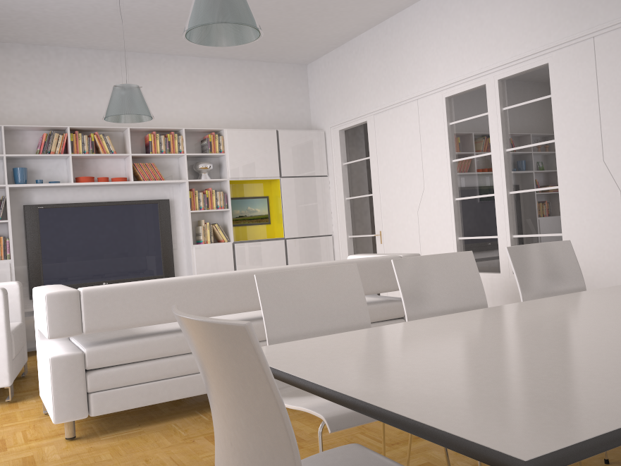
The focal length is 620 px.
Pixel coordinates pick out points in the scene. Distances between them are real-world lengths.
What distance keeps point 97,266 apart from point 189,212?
1.26 meters

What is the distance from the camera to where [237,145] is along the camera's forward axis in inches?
320

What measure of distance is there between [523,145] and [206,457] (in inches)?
159

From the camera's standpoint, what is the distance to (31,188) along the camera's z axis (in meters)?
7.23

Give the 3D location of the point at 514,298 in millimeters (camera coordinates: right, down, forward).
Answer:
(1925, 617, 5840)

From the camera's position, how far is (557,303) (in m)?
2.44

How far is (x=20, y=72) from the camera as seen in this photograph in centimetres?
732

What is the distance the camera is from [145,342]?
3.74m

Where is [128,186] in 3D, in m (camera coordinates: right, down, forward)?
(-2.24, -0.57, 7.77)

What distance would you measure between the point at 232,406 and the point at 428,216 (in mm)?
5788

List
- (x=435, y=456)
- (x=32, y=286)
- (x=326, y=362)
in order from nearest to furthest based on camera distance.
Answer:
(x=326, y=362)
(x=435, y=456)
(x=32, y=286)

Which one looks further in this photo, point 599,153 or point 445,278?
point 599,153

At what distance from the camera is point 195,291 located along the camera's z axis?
3.88 m

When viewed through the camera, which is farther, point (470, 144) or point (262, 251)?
point (262, 251)

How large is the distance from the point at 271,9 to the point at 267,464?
6214mm

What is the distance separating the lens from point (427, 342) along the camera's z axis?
6.08ft

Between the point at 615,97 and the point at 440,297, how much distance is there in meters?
2.94

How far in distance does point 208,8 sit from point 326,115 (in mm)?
5337

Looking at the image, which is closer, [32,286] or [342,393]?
[342,393]

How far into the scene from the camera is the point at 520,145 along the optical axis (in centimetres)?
570

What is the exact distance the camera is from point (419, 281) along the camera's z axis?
2.82 metres

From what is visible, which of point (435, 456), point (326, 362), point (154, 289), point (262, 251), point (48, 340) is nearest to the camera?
point (326, 362)

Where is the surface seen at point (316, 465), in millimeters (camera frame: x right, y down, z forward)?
(15, 603, 1630)
